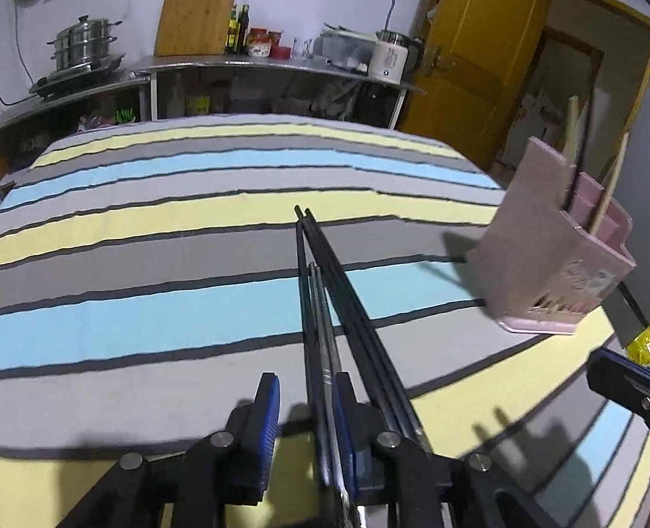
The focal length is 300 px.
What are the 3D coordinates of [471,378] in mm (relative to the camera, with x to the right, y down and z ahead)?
(101, 74, 177)

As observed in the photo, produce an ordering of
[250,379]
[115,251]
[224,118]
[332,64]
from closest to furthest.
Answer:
[250,379], [115,251], [224,118], [332,64]

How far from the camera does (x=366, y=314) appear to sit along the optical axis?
0.193m

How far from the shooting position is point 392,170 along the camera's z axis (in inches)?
15.03

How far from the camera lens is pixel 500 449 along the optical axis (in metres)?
0.142

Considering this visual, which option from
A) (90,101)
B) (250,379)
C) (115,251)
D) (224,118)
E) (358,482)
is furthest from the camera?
(90,101)

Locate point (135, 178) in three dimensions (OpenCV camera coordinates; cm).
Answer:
(-19.2, -9.5, 25.9)

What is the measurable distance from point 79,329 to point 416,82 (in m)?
1.540

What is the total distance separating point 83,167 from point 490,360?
0.456 metres

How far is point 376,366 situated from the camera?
165 millimetres

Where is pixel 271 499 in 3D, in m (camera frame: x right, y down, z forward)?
(-0.023, 0.106, 0.106)

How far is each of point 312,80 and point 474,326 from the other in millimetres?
1466

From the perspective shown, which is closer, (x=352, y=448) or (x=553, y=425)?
(x=352, y=448)

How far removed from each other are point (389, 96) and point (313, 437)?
1.488m

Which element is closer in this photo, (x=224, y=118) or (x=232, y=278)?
(x=232, y=278)

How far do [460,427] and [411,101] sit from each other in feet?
4.923

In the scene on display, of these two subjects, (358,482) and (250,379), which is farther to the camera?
(250,379)

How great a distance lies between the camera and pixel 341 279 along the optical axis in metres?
0.211

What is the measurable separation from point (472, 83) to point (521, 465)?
177.4 centimetres

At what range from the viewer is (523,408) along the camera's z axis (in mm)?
167

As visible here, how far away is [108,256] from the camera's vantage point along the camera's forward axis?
0.598ft

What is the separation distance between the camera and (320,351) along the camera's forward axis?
16.9 centimetres

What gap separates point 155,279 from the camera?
0.179 m
